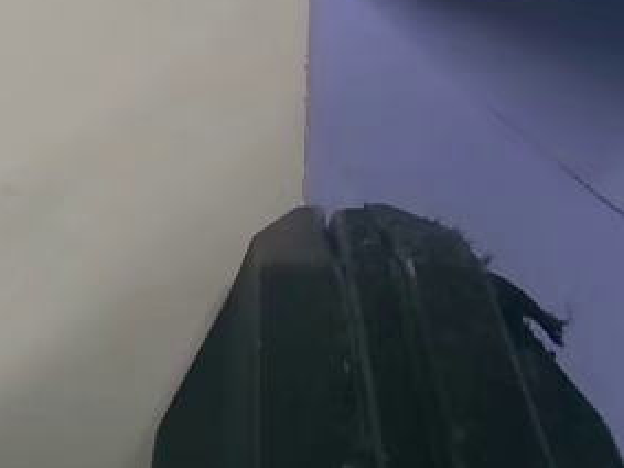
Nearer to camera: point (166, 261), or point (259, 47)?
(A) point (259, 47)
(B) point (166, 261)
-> B
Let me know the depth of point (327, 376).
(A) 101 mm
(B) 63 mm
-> B
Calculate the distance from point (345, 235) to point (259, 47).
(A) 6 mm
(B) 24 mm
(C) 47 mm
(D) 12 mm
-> C
